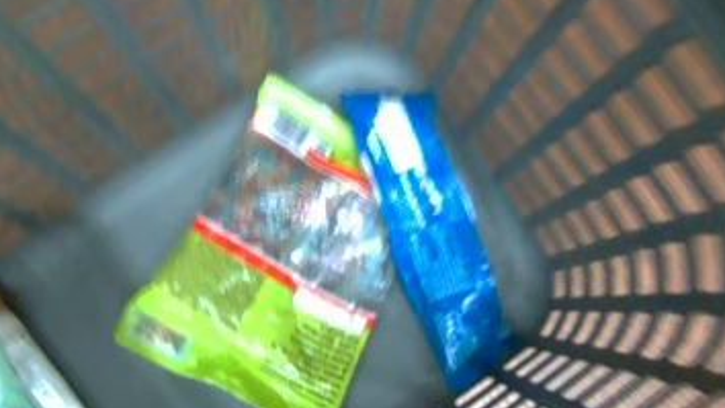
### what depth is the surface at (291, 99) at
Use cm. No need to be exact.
The camera is separated from the surface at (291, 99) by 44 centimeters.

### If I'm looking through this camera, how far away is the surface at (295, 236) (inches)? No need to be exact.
The camera sees the surface at (295, 236) at a depth of 17 inches.

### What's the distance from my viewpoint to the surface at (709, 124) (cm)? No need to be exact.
The range from the camera to the surface at (709, 124) is 25 centimeters.

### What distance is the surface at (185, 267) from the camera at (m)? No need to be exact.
Relative to the camera, the surface at (185, 267) sits at a depth of 0.41 meters.

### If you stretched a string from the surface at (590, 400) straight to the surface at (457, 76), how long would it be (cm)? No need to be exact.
From the surface at (590, 400) to the surface at (457, 76) it is 21 centimeters.

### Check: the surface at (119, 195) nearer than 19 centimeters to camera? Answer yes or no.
No

